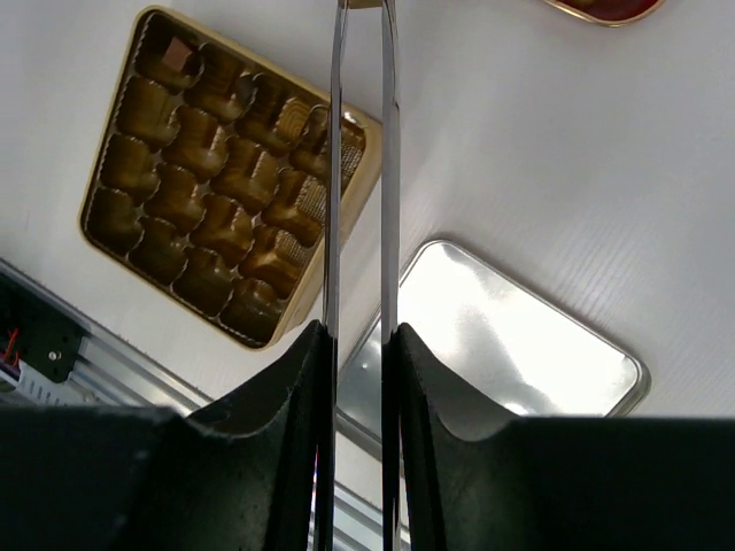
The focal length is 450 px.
Q1. Say whether the tray seen at (208, 189) is less than 30 centimetres from the pincer tips.
A1. Yes

